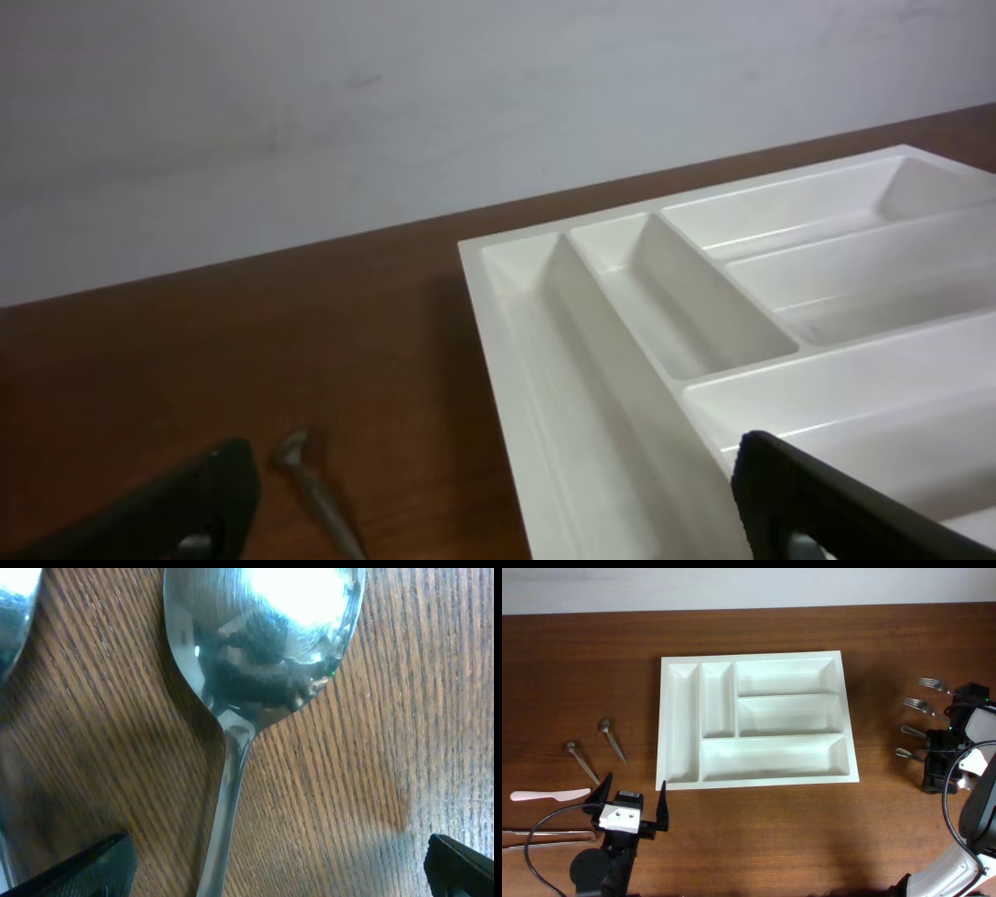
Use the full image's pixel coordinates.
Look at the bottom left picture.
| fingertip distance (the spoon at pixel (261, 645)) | 61 mm. |
